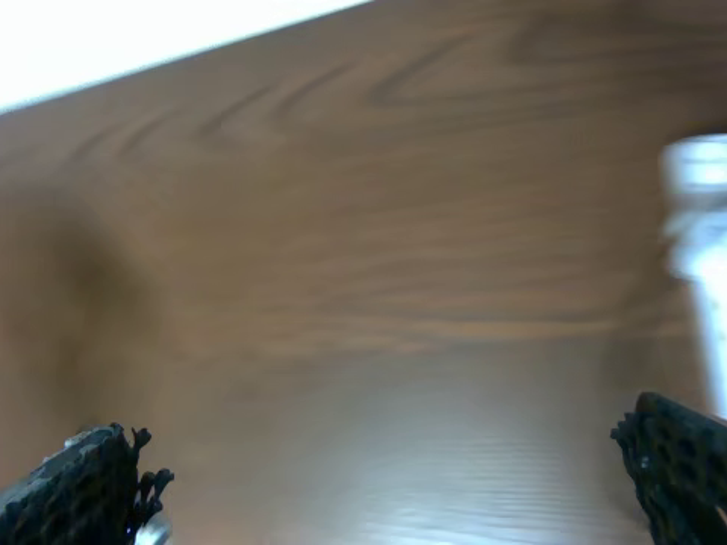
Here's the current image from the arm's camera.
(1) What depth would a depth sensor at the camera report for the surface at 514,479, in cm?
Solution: 40.1 cm
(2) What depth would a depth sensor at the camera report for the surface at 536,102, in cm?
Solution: 43.3 cm
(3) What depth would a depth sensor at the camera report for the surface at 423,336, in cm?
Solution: 44.0 cm
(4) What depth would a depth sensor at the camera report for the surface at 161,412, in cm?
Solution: 52.2 cm
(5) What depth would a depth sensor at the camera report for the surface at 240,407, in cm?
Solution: 49.2 cm
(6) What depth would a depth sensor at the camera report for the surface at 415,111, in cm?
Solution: 46.9 cm
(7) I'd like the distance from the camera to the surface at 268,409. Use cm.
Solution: 48.1 cm
